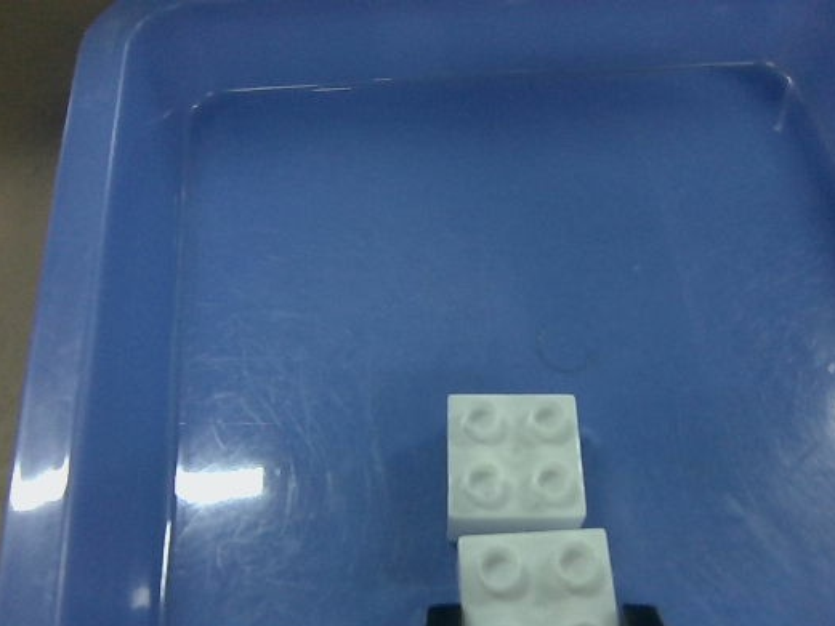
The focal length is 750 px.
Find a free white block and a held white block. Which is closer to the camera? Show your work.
Free white block: at (516, 463), depth: about 17.8 cm
Held white block: at (539, 618), depth: about 15.1 cm
Depths: 15.1 < 17.8
Closer: held white block
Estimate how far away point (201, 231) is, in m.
0.230
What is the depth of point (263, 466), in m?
0.195
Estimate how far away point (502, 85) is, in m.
0.268
